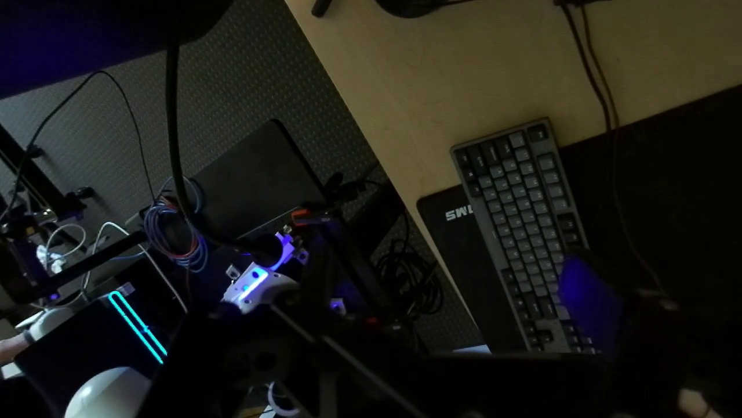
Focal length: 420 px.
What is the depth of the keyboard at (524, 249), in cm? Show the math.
True size ≈ 12.8 cm
Edge pixels: (492, 259), (583, 231)
Size in the image = sqrt((583 - 492)^2 + (259 - 231)^2) = 95 px
Distance from the camera = focal length * true size / size in the image = 420 * 12.8 / 95 = 56.6 cm
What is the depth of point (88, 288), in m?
1.012
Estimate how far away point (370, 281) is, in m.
0.813
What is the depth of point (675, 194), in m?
0.519
